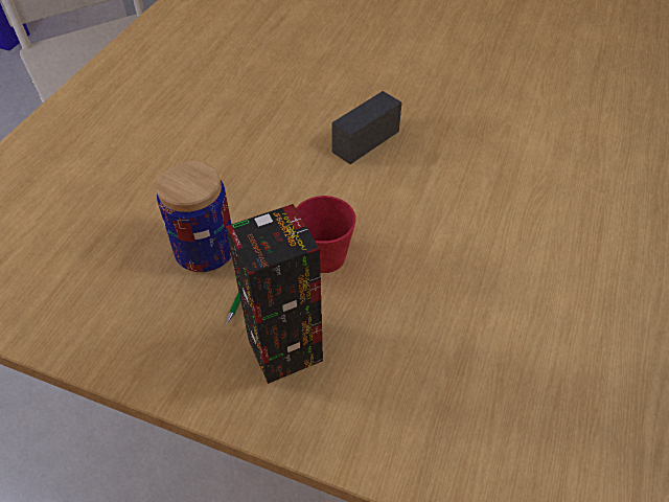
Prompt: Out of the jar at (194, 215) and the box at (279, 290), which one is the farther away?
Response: The jar, it's more distant.

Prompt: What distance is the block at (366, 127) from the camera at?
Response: 93.3 centimeters.

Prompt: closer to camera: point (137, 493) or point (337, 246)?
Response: The closer one is point (337, 246).

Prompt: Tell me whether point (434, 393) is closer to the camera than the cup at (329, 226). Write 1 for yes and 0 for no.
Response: 1

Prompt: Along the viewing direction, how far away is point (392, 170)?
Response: I'd estimate 95.2 centimeters.

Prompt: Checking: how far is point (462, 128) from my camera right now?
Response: 101.7 centimeters, roughly.

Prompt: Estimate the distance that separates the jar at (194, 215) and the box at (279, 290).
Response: roughly 19.7 centimeters

